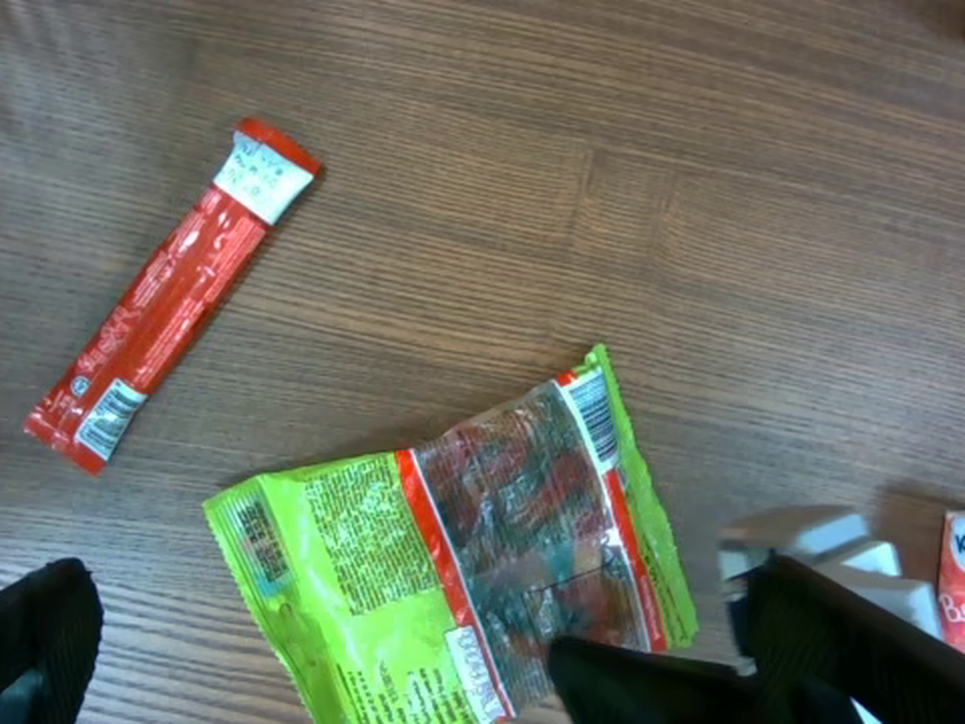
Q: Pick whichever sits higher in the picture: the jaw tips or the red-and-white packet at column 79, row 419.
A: the red-and-white packet at column 79, row 419
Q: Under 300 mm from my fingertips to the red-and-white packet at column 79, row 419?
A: yes
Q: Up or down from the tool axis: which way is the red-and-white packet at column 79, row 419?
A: down
